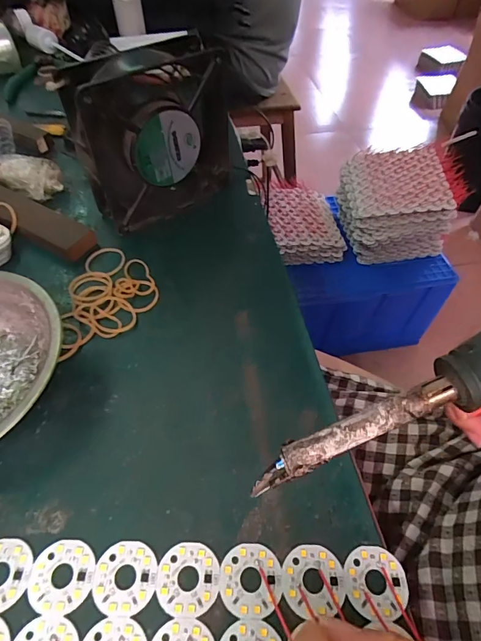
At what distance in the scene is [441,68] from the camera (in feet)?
7.366

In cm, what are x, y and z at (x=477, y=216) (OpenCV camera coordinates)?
(91.1, -40.0, 148.5)

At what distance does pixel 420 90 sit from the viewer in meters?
2.155

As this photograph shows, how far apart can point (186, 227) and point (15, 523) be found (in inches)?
9.95

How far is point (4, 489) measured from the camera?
0.213 metres

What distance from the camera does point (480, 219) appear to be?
146.0cm

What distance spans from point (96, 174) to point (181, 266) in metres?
0.096

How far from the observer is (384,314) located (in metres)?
1.003

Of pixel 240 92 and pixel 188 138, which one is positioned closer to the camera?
pixel 188 138

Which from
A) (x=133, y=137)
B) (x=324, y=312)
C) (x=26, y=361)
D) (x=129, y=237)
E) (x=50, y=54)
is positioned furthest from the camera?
(x=324, y=312)

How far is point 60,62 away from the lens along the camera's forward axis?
0.537 m

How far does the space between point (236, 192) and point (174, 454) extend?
25.5 cm

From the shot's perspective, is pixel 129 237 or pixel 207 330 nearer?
pixel 207 330

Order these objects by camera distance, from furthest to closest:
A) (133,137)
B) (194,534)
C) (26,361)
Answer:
(133,137) > (26,361) > (194,534)

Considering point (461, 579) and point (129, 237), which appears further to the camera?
point (129, 237)

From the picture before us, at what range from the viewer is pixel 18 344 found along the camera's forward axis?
26.3 cm

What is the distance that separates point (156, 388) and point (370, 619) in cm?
16.6

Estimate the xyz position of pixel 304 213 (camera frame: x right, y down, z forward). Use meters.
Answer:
(0.169, -0.283, 1.017)

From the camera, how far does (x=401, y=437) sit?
360mm

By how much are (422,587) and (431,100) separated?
8.113 feet

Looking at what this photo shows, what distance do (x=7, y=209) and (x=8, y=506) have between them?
236mm

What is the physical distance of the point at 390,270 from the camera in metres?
0.999

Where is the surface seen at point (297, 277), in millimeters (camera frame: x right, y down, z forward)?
(140, -105, 952)
